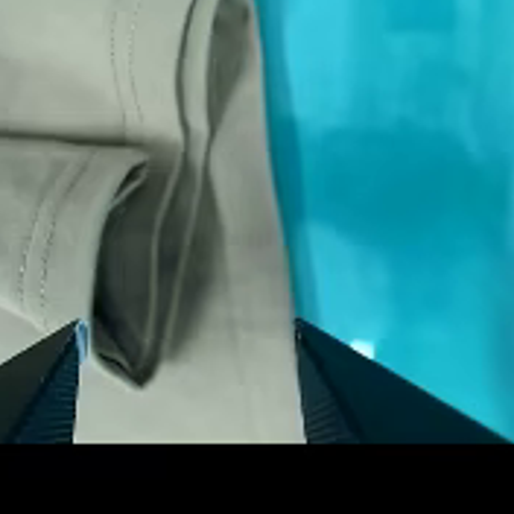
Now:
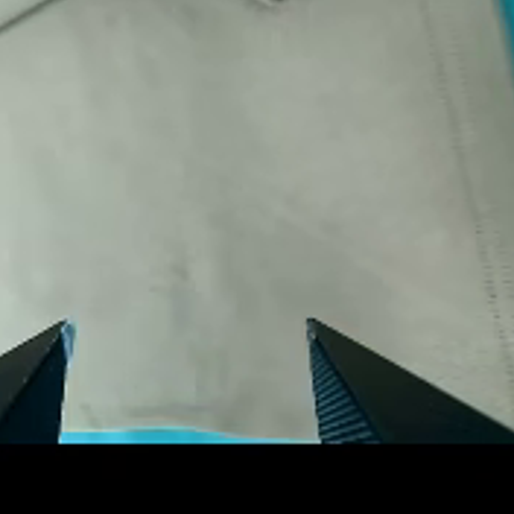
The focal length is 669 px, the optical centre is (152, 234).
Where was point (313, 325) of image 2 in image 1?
on the gripper
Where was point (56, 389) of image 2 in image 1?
on the gripper
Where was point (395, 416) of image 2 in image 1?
on the gripper
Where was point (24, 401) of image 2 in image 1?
on the gripper
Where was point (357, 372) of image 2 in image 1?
on the gripper
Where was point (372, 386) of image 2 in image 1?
on the gripper
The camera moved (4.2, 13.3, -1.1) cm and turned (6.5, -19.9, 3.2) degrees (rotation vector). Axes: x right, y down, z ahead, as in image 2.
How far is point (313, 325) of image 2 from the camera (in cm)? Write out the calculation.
In image 1: it moves with the camera, so can't triangulate
Estimated depth ≈ 19.0 cm
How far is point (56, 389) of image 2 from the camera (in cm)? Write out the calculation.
In image 1: it moves with the camera, so can't triangulate
Estimated depth ≈ 18.4 cm
